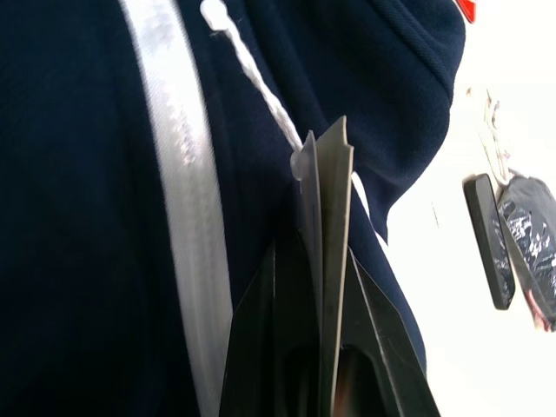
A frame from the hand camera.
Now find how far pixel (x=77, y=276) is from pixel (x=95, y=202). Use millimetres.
17 mm
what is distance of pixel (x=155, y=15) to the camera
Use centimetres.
8.8 cm
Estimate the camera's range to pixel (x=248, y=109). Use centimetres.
9.2 cm
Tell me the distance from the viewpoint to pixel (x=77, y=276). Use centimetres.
7.4 cm
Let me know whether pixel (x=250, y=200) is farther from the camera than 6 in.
No
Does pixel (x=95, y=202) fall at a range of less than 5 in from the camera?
Yes
